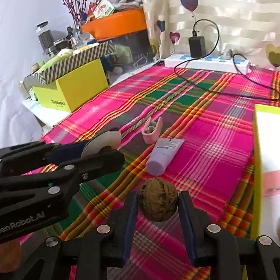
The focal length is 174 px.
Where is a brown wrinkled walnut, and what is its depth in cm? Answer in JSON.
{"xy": [158, 199], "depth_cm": 11.1}
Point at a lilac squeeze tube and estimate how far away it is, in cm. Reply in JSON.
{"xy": [164, 153], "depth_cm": 20.0}
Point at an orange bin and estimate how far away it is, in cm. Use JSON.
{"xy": [115, 24], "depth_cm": 40.8}
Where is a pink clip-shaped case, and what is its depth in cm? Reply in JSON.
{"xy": [152, 130], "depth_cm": 25.2}
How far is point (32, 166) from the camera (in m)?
0.13
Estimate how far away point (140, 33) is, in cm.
47.1
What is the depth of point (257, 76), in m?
0.36
